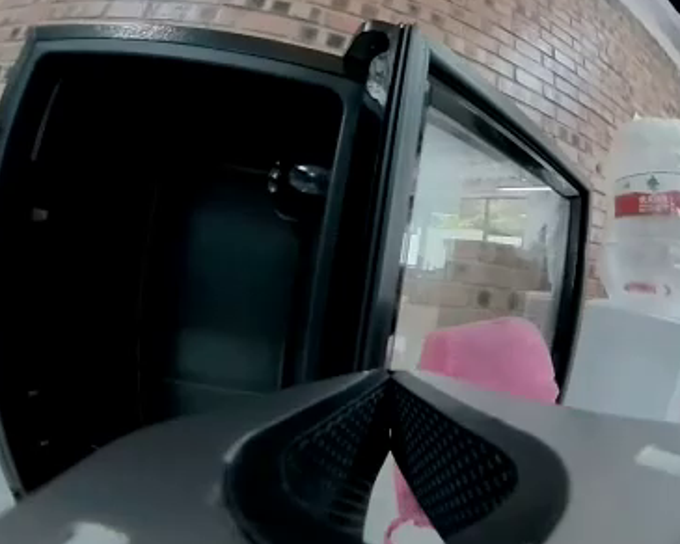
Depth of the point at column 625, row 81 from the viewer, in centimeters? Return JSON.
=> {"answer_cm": 66.1}
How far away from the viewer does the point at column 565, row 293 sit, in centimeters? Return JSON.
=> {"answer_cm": 31.7}
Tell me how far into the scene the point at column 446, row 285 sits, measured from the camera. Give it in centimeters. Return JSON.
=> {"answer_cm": 23.0}
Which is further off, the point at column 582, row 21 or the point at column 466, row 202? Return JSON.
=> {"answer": "point at column 582, row 21"}
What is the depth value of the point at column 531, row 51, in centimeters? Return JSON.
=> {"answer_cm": 58.4}
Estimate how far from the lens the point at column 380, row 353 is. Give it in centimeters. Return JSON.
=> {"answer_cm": 15.8}
